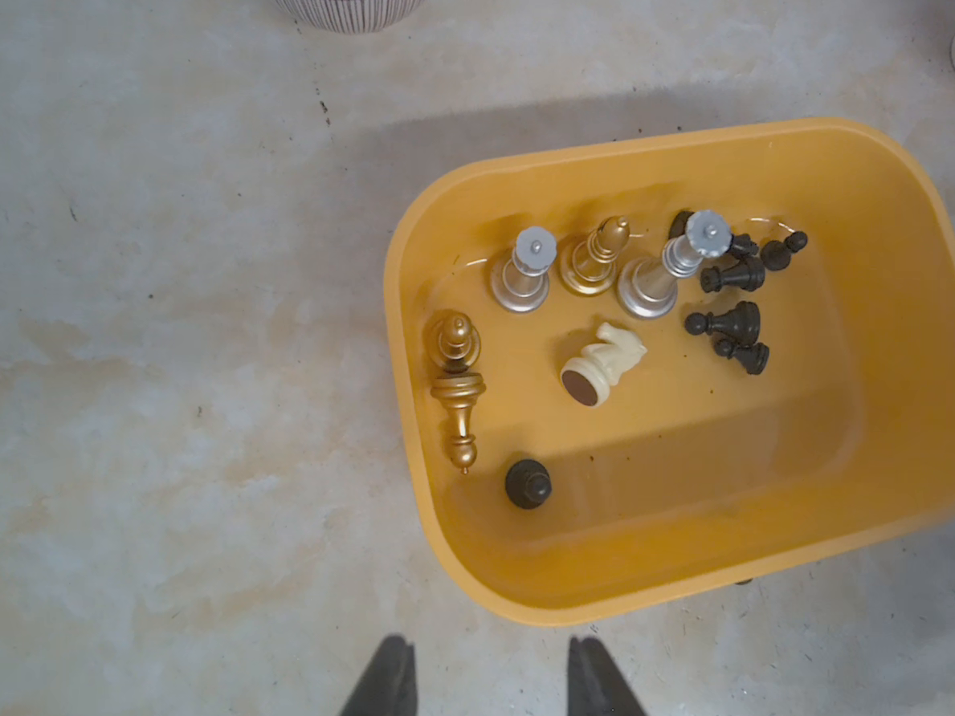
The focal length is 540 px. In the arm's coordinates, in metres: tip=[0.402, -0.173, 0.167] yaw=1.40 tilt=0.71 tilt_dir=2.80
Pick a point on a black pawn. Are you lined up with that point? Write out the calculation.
Black pawn: at (739, 324)
Spot straight below the gripper: (423, 545)
Error right in the image ≈ 0.150 m
Error up in the image ≈ 0.095 m
Image right, in the arm's axes = (cos(yaw), sin(yaw)) = (cos(1.40), sin(1.40)) = (0.170, 0.985)
Image up, in the arm's axes = (-sin(yaw), cos(yaw)) = (-0.985, 0.170)
Move = error right * image right + error up * image up = 0.150 * (0.170, 0.985) + 0.095 * (-0.985, 0.170) = (-0.068, 0.164) m
Goal = tip + move = (0.402, -0.173) + (-0.068, 0.164) = (0.334, -0.009) m
Distance to move = sqrt((-0.068)^2 + 0.164^2) = 0.178 m
Lined up (within 0.02 m)? 0.178 >= 0.02, so no
